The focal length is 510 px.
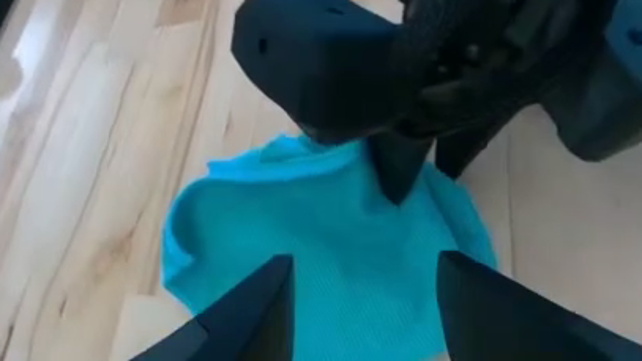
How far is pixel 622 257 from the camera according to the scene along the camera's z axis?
0.765 feet

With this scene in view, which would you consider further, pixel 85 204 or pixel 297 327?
pixel 85 204

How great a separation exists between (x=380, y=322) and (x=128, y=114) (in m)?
0.24

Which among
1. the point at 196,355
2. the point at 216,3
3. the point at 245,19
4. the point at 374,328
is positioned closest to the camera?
the point at 196,355

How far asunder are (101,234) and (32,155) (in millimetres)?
109

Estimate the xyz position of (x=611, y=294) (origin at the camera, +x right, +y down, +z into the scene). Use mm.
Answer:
(130, 51, 228)

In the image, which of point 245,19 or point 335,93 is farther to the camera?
point 245,19

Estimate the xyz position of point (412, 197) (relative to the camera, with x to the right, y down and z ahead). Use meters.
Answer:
(0.046, 0.009, 0.258)

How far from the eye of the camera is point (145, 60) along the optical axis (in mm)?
395

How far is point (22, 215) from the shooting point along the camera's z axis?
36.0 centimetres

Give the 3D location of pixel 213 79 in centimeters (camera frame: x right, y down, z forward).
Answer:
(-7.6, -7.2, 36.3)

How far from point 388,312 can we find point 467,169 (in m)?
0.09

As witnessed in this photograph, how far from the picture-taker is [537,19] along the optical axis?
0.16 meters

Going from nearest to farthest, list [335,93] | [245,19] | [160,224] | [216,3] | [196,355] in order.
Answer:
1. [196,355]
2. [335,93]
3. [245,19]
4. [160,224]
5. [216,3]

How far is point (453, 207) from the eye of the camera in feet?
0.84

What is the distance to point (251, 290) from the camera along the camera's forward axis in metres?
0.09

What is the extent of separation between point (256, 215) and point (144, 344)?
0.10m

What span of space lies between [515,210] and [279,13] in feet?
0.52

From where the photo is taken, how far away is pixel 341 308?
10.11 inches

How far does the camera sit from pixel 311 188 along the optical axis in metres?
0.26

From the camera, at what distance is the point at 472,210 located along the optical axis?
0.26m

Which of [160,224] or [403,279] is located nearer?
[403,279]

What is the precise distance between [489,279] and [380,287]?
6.71 inches
